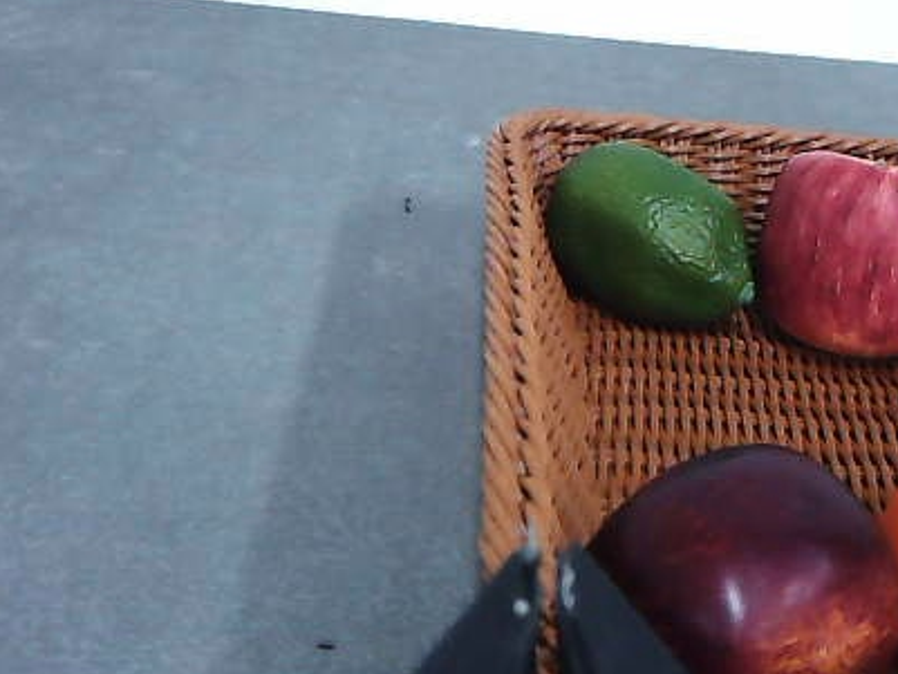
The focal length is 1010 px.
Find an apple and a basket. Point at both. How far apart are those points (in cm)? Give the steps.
Apple: at (865, 247), depth ≈ 33.2 cm
Basket: at (601, 401), depth ≈ 33.5 cm
Gap in the image plane ≈ 10.0 cm
Depth gap = 33.5 − 33.2 = 0.3 cm
Straight-line distance = √(gap in the image plane² + depth gap²) = √(10.0² + 0.3²) = 10.0 cm
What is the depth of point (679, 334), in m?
0.37
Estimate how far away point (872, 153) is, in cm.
41.2
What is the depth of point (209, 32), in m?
0.64
